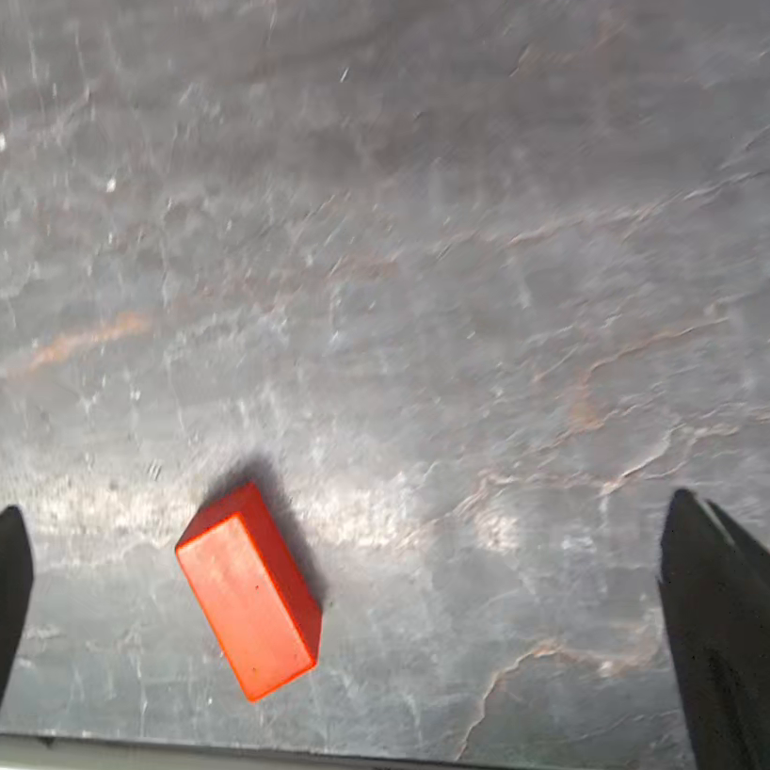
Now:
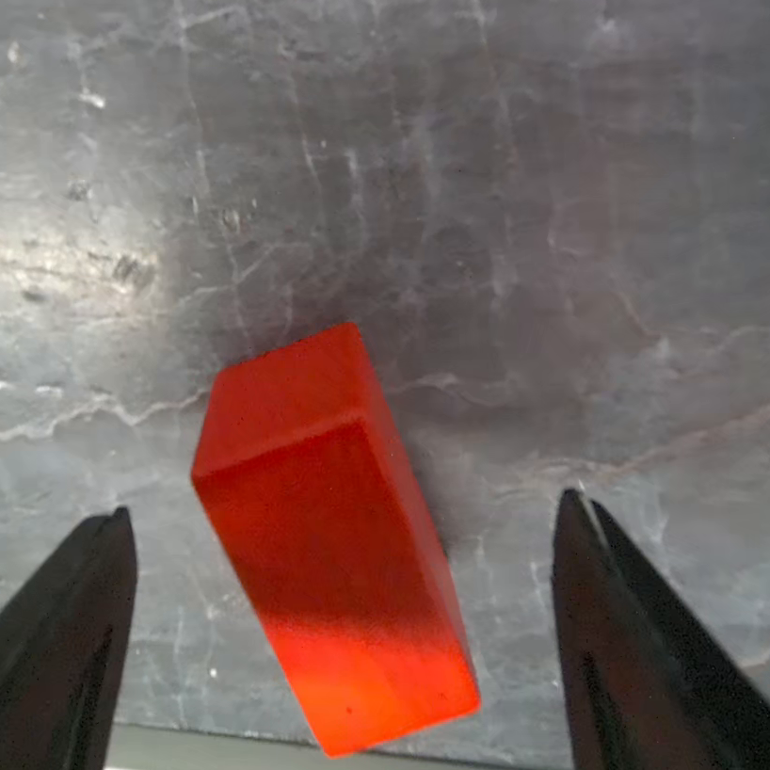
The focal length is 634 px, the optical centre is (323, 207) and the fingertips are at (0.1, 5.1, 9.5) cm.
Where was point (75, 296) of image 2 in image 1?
[131, 484]
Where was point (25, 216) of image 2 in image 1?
[109, 450]
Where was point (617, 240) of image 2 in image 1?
[365, 425]
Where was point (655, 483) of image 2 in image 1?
[420, 552]
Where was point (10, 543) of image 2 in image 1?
[105, 624]
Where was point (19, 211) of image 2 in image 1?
[106, 448]
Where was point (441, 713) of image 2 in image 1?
[297, 670]
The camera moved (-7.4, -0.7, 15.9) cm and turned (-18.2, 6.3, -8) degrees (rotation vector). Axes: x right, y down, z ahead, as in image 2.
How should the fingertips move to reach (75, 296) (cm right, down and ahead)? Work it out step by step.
Same point in image 1: (131, 484)
Lens distortion: small, but non-square pixels can throw off triangulation
Depth ≈ 12.0 cm
Right of the camera = (x - centre x) · depth / focal length = (75 - 323) · 12.0 / 634 = -4.7 cm
Down from the camera = (y - centre y) · depth / focal length = (296 - 207) · 12.0 / 634 = 1.7 cm
From the fingertips = (right, down, depth) - fingertips = (-4.7, 1.7, 12.0) - (0.1, 5.1, 9.5) = (-4.8, -3.4, 2.5) cm
Between the fingers? no
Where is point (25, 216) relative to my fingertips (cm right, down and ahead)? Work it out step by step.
Same point in image 1: (109, 450)
Lens distortion: small
Without the rotation = (109, 450) rotated by (18.2, -6.3, 8) degrees = (26, 208)
Shift in y = 208 - 216 = -8 px, too small to triangulate
Depth ≈ 11.6 cm
Right of the camera = (x - centre x) · depth / focal length = (25 - 323) · 11.6 / 634 = -5.5 cm
Down from the camera = (y - centre y) · depth / focal length = (216 - 207) · 11.6 / 634 = 0.2 cm
From the fingertips = (right, down, depth) - fingertips = (-5.5, 0.2, 11.6) - (0.1, 5.1, 9.5) = (-5.6, -4.9, 2.1) cm
Between the fingers? no
